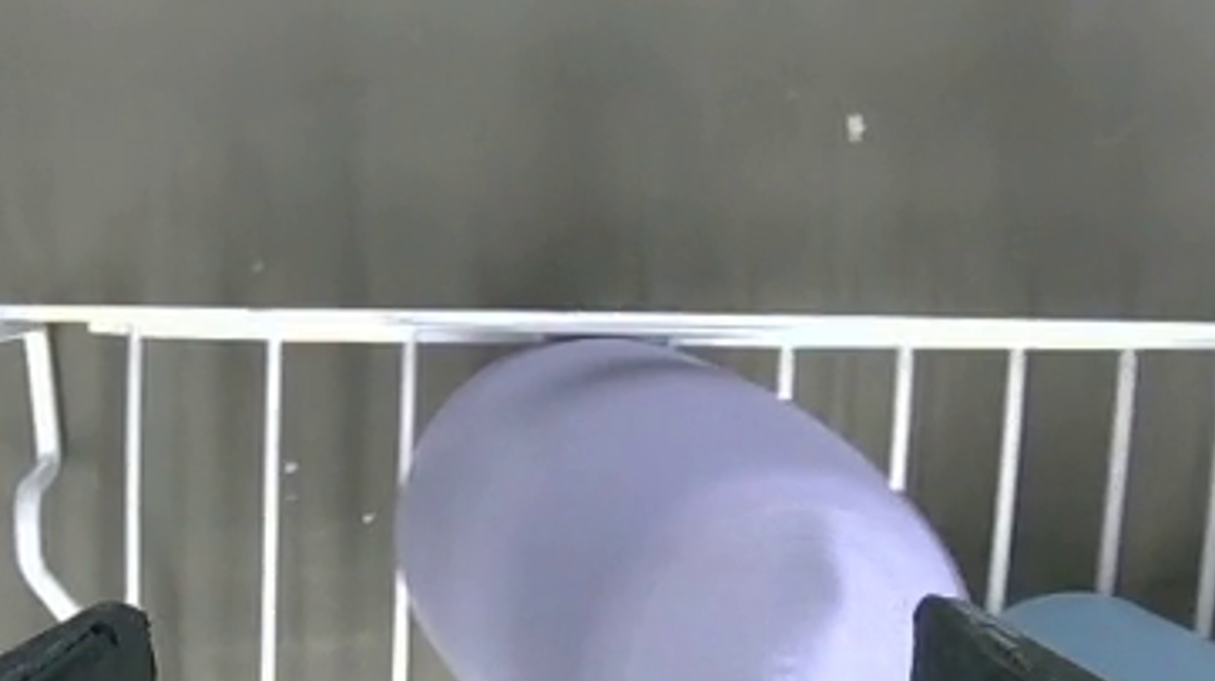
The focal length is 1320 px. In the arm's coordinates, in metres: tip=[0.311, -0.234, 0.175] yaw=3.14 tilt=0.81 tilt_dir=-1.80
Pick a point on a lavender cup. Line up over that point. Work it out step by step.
Lavender cup: pixel (683, 645)
Going straight down, the gripper lands at: (487, 595)
Gap right in the image ≈ 0.019 m
Gap up in the image ≈ -0.003 m
Image right, in the arm's axes = (cos(yaw), sin(yaw)) = (cos(3.14), sin(3.14)) = (-1.000, 0.002)
Image up, in the arm's axes = (-sin(yaw), cos(yaw)) = (-0.002, -1.000)
Move = gap right · image right + gap up · image up = 0.019 · (-1.000, 0.002) + (-0.003) · (-0.002, -1.000) = (-0.019, 0.003) m
Target = tip + move = (0.311, -0.234) + (-0.019, 0.003) = (0.292, -0.231) m
Distance to move = √((-0.019)² + 0.003²) = 0.019 m
Lined up before moving (within 0.02 m)? 0.019 < 0.02, so yes
